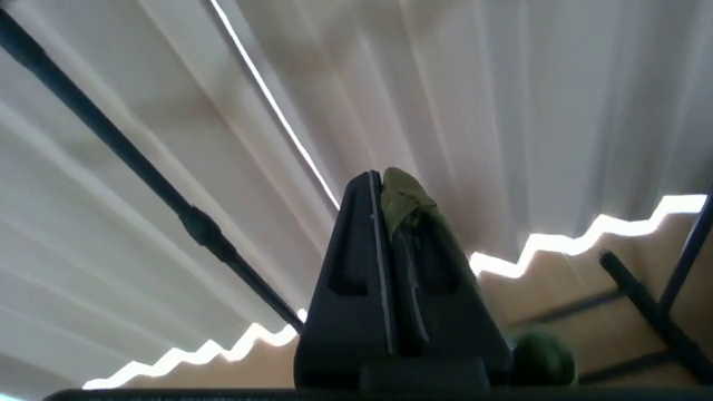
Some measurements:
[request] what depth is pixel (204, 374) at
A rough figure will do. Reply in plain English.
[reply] Close to 124 cm.
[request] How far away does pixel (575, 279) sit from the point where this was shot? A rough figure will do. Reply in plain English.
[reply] Around 104 cm.
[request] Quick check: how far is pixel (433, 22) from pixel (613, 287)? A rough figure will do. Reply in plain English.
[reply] Estimated: 88 cm.
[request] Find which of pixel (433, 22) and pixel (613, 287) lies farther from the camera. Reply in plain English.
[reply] Pixel (613, 287) sits farther back.
